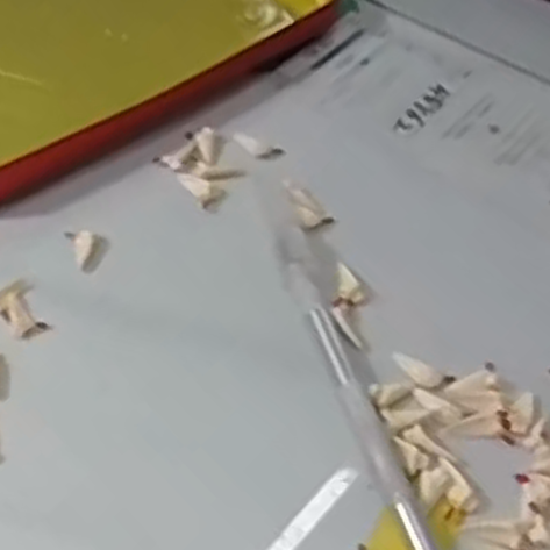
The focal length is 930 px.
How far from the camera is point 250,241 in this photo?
1.016 ft

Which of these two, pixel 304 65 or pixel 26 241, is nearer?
pixel 26 241

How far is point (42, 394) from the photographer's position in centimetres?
26.9

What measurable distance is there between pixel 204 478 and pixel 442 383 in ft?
0.25

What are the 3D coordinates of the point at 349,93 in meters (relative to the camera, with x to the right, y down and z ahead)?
(0.028, -0.070, 0.373)

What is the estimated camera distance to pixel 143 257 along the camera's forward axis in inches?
12.17

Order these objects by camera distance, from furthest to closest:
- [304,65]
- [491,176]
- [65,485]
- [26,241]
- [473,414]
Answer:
1. [304,65]
2. [491,176]
3. [26,241]
4. [473,414]
5. [65,485]

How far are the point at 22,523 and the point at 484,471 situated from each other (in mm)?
130

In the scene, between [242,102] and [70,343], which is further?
[242,102]

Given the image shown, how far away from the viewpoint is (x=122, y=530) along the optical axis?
24.5 centimetres

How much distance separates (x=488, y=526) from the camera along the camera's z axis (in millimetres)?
255

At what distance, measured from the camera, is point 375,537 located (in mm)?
251

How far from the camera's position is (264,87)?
0.37m

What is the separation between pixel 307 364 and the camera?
28.2 cm

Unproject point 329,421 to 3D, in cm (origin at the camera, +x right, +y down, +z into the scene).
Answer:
(1.6, 4.3, 27.2)

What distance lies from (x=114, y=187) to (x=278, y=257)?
6.8 centimetres

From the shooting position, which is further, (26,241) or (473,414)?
(26,241)

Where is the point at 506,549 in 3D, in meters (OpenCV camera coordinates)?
(0.060, 0.072, 0.251)

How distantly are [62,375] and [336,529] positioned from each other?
92mm

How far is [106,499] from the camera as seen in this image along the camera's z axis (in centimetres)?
25.0

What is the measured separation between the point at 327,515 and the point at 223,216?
113 mm

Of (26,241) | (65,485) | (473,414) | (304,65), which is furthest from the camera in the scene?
(304,65)
